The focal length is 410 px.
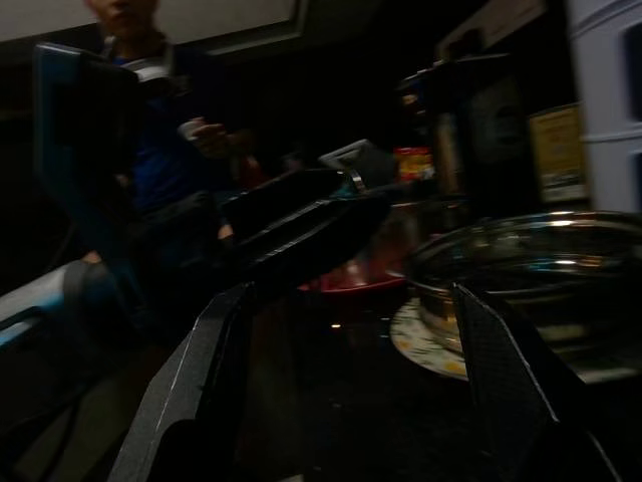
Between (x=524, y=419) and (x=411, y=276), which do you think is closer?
(x=524, y=419)

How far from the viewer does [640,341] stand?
0.234 metres

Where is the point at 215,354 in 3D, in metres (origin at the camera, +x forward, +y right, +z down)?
(0.076, -0.019, 0.024)

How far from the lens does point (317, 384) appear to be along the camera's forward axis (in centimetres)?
29.4

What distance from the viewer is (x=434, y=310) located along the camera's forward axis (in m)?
0.286

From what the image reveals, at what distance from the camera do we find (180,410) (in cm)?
6.5

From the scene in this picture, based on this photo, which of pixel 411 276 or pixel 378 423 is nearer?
pixel 378 423

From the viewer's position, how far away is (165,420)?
6.4cm

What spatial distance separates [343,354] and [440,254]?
0.397ft

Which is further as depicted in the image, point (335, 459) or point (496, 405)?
point (335, 459)

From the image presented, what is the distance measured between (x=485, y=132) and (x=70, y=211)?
0.634 m

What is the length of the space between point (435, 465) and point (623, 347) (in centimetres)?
13.1

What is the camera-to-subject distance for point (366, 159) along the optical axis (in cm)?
109.8

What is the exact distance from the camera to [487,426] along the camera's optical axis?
0.085 meters

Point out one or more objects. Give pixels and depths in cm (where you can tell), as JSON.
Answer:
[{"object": "person", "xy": [149, 131]}, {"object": "bowl", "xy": [532, 262], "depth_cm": 32.4}]

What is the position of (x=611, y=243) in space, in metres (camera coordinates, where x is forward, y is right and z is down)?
(0.295, 0.212, 0.013)

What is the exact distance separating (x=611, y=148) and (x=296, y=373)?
345 millimetres

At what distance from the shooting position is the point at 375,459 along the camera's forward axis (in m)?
0.206
